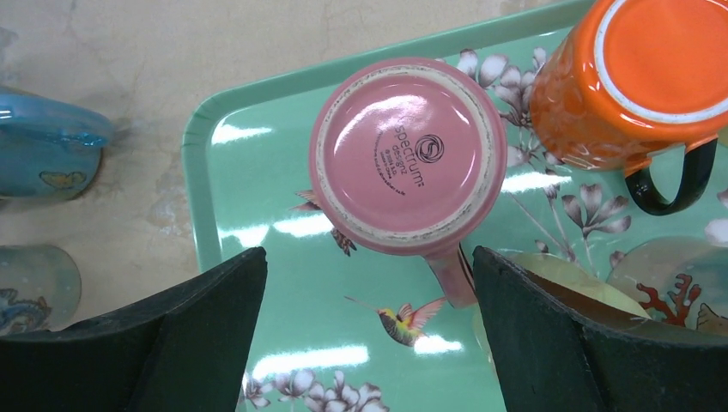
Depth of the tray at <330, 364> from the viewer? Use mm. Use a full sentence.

From the viewpoint of this photo, the tray at <330, 364> is 281 mm away.

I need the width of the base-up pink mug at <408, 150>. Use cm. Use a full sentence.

The base-up pink mug at <408, 150> is approximately 8.1 cm in width.

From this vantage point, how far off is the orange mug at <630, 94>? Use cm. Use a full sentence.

The z-distance from the camera to the orange mug at <630, 94> is 16.8 cm.

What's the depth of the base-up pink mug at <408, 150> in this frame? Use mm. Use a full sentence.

From where the picture was taken, the base-up pink mug at <408, 150> is about 157 mm away.

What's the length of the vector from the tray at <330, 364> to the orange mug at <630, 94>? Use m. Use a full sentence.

distance from the tray at <330, 364> to the orange mug at <630, 94> is roughly 0.252 m

